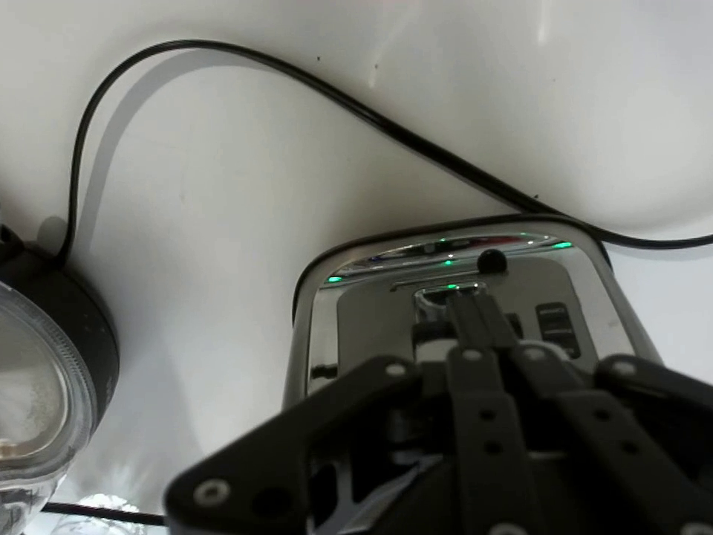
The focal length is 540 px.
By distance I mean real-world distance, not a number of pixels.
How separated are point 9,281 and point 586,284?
27.9cm

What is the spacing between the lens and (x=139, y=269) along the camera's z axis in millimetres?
334

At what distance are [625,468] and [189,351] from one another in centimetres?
31.7

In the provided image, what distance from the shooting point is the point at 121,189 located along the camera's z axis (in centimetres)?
31.1

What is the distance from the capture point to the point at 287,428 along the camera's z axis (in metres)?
0.100

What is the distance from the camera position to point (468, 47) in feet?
0.869

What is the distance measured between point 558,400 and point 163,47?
254 mm

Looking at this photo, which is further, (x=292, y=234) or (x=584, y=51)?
(x=292, y=234)

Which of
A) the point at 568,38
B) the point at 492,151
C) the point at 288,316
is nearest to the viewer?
the point at 568,38

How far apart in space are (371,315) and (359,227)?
7.7cm

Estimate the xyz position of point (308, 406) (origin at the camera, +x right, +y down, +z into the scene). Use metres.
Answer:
(-0.009, 0.027, 0.107)

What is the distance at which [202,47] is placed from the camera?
0.889 ft

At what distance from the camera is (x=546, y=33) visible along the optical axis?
0.260 meters

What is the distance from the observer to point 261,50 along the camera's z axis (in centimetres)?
27.2

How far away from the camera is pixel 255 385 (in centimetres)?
36.8

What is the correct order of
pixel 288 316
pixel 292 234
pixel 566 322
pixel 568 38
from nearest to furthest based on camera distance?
1. pixel 566 322
2. pixel 568 38
3. pixel 292 234
4. pixel 288 316

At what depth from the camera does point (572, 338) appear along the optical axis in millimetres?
206

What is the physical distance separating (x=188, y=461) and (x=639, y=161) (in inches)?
14.18

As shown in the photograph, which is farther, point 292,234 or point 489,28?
point 292,234

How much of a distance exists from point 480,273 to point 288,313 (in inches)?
5.28

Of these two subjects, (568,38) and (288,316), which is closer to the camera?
(568,38)

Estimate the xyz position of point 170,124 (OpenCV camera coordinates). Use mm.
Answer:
(-98, -76, 292)

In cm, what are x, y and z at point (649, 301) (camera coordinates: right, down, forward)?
(17.5, 2.0, 32.0)
